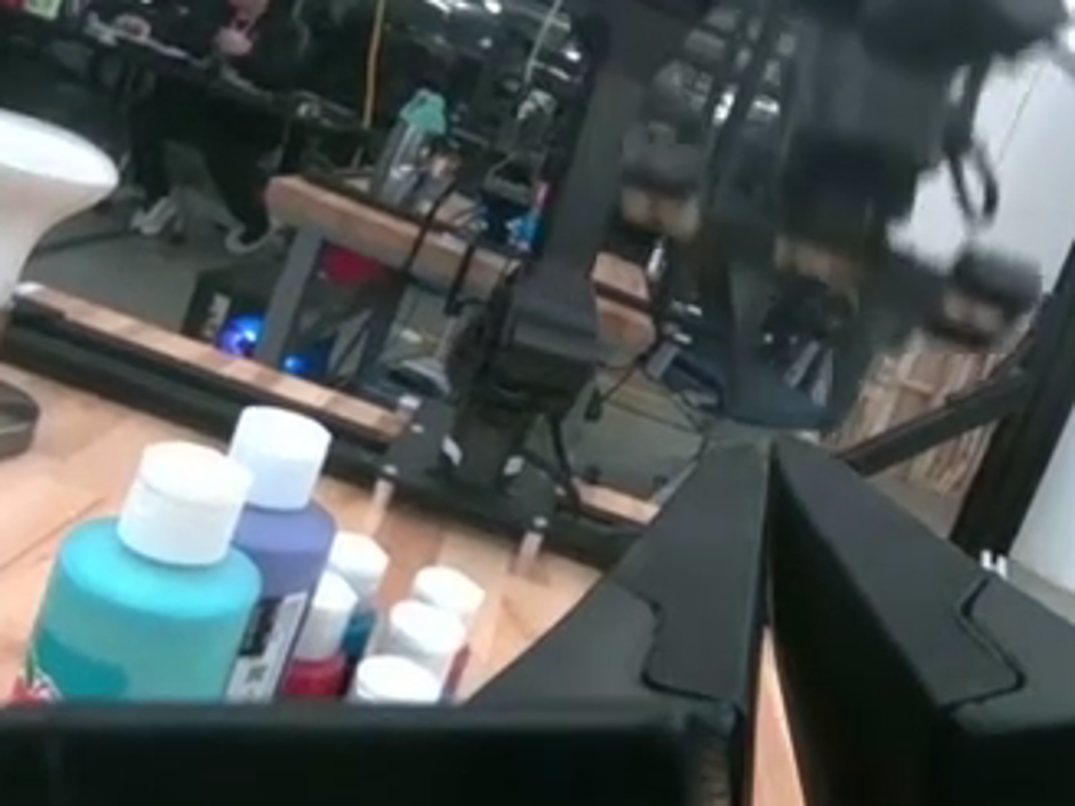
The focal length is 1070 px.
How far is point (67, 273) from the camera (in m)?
3.290
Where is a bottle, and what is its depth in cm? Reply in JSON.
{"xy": [155, 594], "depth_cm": 25.8}
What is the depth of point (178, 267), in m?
3.588
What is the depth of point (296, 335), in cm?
221.0
